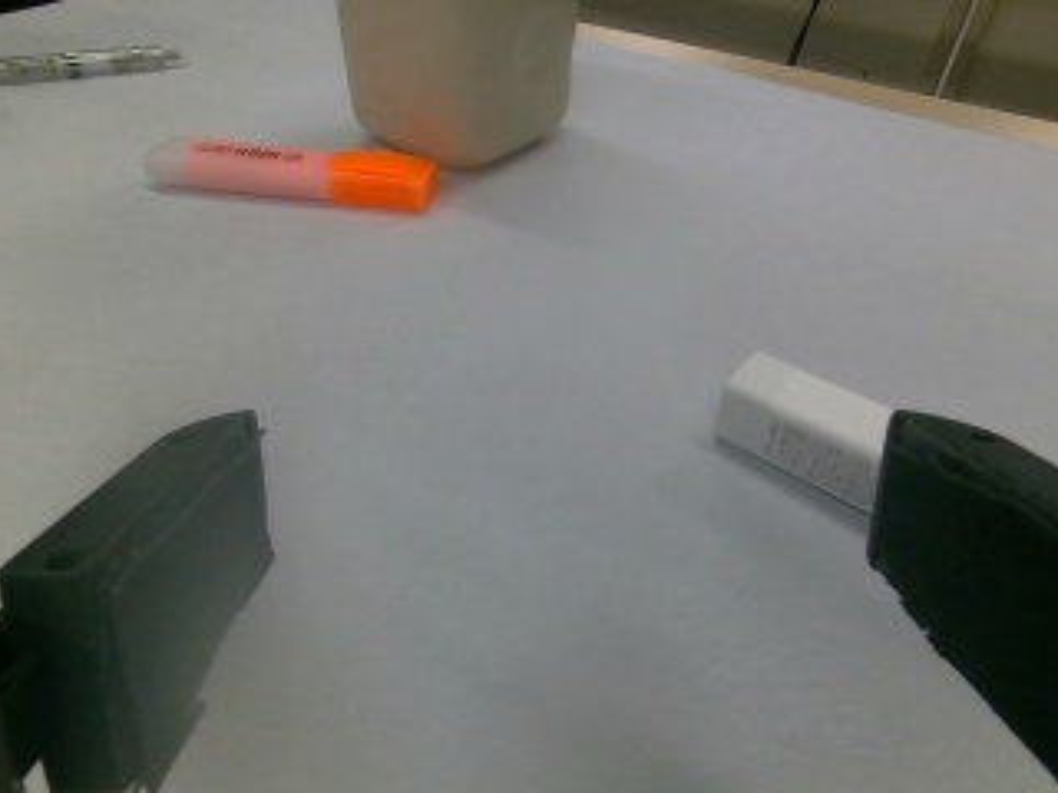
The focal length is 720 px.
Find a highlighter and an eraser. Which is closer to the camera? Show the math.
Highlighter: pixel (292, 170), depth ~ 28.4 cm
Eraser: pixel (805, 427), depth ~ 17.3 cm
Compare the depths: 17.3 < 28.4
Answer: eraser
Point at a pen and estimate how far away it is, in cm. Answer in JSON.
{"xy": [21, 67], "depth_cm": 38.0}
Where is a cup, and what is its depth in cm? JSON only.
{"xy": [461, 77], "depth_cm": 27.6}
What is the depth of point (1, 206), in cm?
28.5
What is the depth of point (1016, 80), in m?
1.208
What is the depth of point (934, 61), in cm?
124.6
